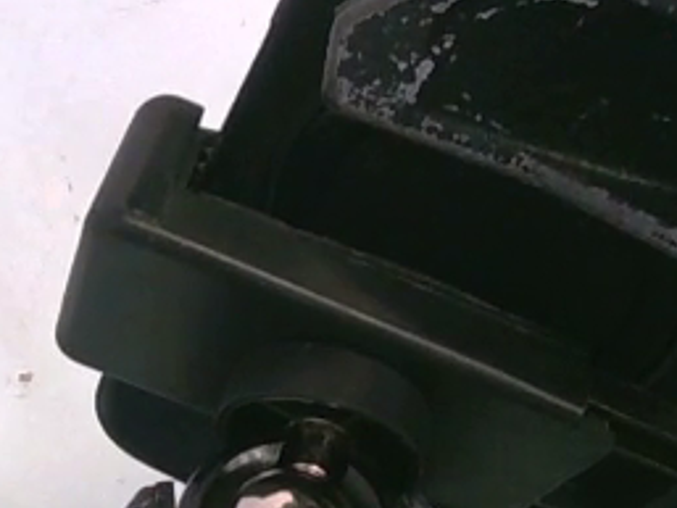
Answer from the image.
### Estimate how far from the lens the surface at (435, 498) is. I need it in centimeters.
About 16.0 cm.

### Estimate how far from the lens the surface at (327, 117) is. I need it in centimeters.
About 13.9 cm.

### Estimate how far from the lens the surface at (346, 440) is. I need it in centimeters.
About 13.4 cm.

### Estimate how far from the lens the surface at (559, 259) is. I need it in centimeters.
About 14.2 cm.

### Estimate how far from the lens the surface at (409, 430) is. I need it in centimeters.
About 13.8 cm.

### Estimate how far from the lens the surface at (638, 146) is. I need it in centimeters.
About 11.8 cm.

